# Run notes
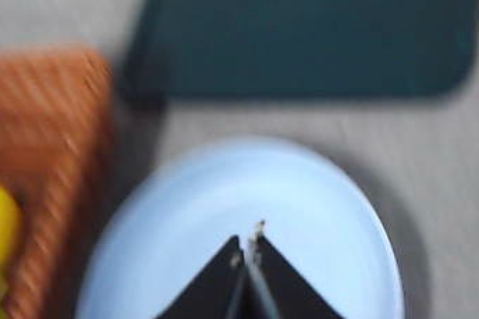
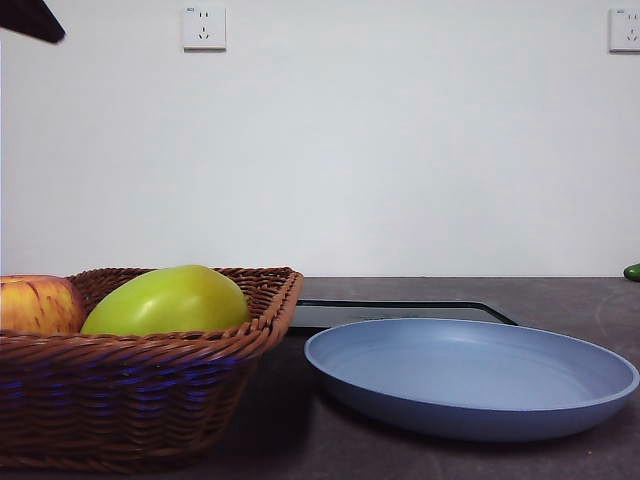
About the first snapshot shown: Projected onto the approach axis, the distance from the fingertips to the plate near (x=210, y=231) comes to 9.7 inches.
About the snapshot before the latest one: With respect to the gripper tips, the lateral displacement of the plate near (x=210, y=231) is 0.9 inches to the left.
